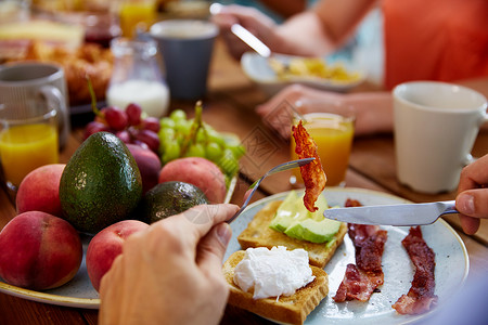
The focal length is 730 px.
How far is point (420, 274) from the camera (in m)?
0.664
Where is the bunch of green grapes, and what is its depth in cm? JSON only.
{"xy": [198, 142], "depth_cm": 83.3}
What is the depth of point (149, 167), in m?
0.742
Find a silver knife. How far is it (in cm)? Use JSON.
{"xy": [393, 213], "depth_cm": 66.7}
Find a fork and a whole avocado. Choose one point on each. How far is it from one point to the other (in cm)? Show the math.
Fork: pixel (267, 174), depth ~ 65.8 cm
Whole avocado: pixel (100, 184), depth ~ 63.9 cm
Offset in the image plane ~ 14.8 cm
Depth offset = 65.8 - 63.9 = 1.9 cm
Distance = sqrt(offset in the image plane**2 + depth offset**2) = sqrt(14.8**2 + 1.9**2) = 14.9 cm
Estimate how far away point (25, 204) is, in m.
0.684
